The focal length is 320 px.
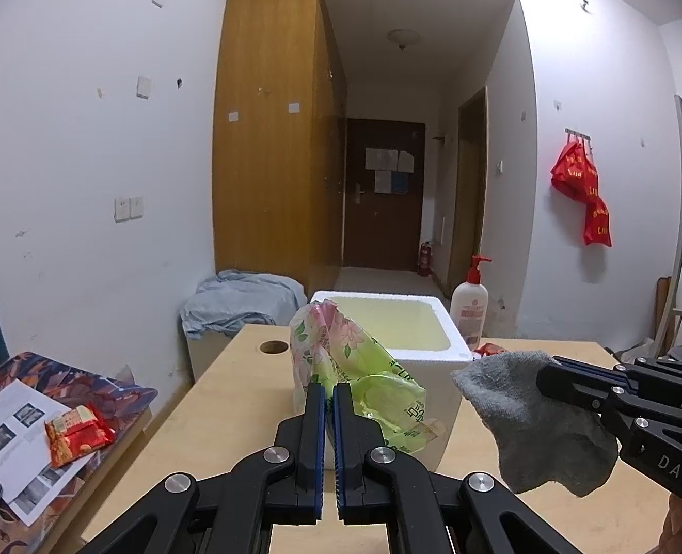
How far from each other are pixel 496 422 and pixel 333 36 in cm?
306.6

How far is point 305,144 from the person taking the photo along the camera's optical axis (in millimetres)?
1653

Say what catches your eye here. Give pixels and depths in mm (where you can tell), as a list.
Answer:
- open white foam box (433,379): 279 mm
- crinkled green-and-pink floral plastic bag (351,374): 129 mm
- dome ceiling lamp (401,37)
- dark door (383,197): 4147 mm

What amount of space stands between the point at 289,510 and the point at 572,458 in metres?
0.164

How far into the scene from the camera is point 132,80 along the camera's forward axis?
890 mm

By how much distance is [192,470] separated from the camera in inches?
11.73

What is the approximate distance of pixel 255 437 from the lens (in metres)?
0.369

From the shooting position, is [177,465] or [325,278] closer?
[177,465]

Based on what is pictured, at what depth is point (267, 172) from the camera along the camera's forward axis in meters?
1.708

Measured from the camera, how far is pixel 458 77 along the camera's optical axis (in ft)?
9.038

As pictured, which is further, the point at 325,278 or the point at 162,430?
the point at 325,278

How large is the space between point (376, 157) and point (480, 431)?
4.071 m

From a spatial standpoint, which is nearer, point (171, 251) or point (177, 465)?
point (177, 465)

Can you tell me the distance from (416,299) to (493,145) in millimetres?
2215

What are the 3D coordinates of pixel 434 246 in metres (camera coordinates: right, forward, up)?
(1.210, 3.981, 0.413)

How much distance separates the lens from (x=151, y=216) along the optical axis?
118.8cm

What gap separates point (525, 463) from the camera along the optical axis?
0.138 m

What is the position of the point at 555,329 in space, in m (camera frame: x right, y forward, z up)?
(1.383, 1.684, -0.297)
